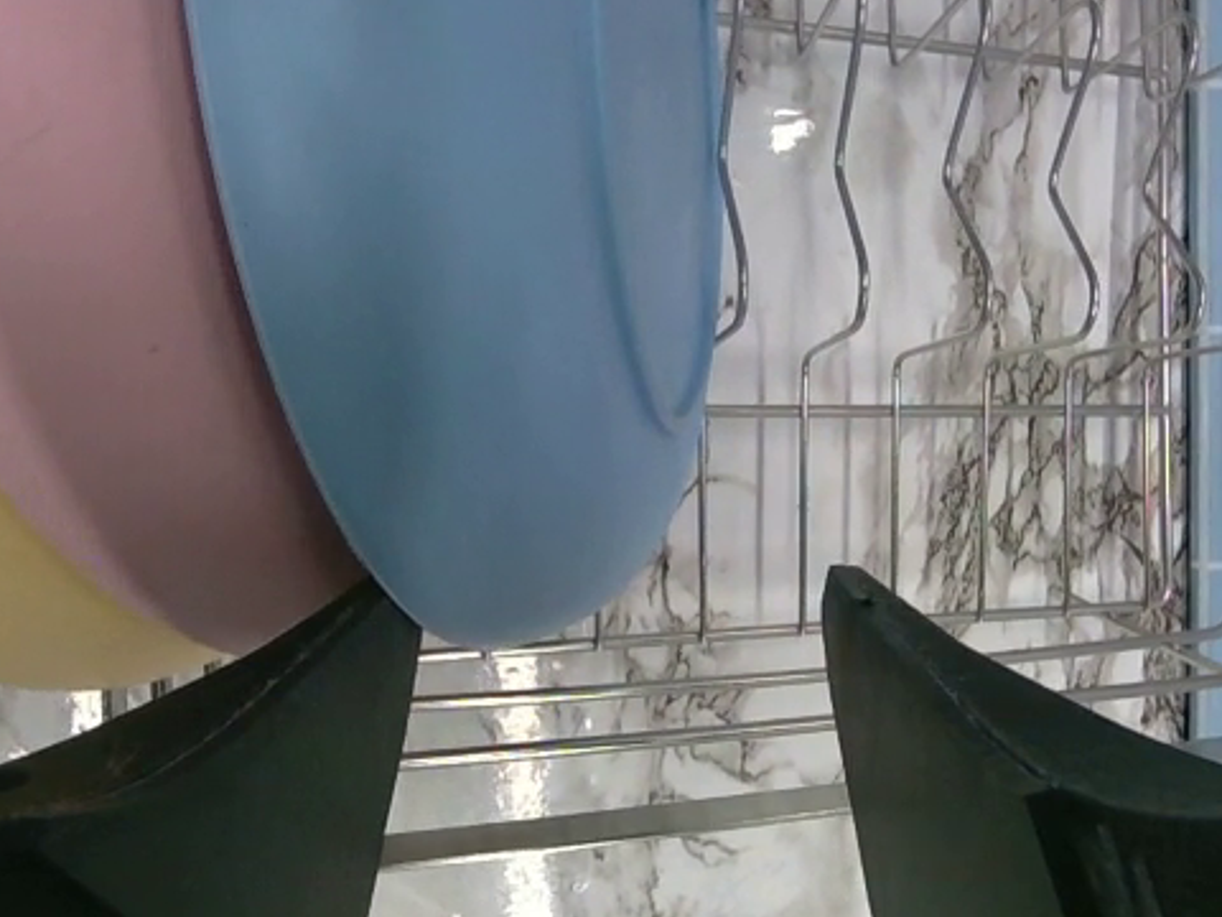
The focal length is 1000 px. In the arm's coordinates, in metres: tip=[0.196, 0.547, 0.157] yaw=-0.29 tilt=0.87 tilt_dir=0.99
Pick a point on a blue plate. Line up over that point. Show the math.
Blue plate: at (456, 47)
Where the gripper would land: (608, 585)
Offset right in the picture ≈ -0.026 m
Offset up in the picture ≈ 0.064 m
Picture right, in the arm's axes = (cos(yaw), sin(yaw)) = (cos(-0.29), sin(-0.29)) = (0.958, -0.286)
Picture up, in the arm's axes = (-sin(yaw), cos(yaw)) = (0.286, 0.958)
Move = offset right × picture right + offset up × picture up = -0.026 × (0.958, -0.286) + 0.064 × (0.286, 0.958) = (-0.007, 0.069) m
Target = tip + move = (0.196, 0.547) + (-0.007, 0.069) = (0.189, 0.616) m
Distance to move = √((-0.007)² + 0.069²) = 0.069 m
Already lined up (within 0.02 m)? 0.069 ≥ 0.02, so no
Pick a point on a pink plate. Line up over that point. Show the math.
Pink plate: at (26, 199)
Where the gripper would land: (608, 585)
Offset right in the picture ≈ -0.067 m
Offset up in the picture ≈ 0.047 m
Picture right, in the arm's axes = (cos(yaw), sin(yaw)) = (cos(-0.29), sin(-0.29)) = (0.958, -0.286)
Picture up, in the arm's axes = (-sin(yaw), cos(yaw)) = (0.286, 0.958)
Move = offset right × picture right + offset up × picture up = -0.067 × (0.958, -0.286) + 0.047 × (0.286, 0.958) = (-0.051, 0.064) m
Target = tip + move = (0.196, 0.547) + (-0.051, 0.064) = (0.145, 0.611) m
Distance to move = √((-0.051)² + 0.064²) = 0.082 m
Already lined up (within 0.02 m)? 0.082 ≥ 0.02, so no
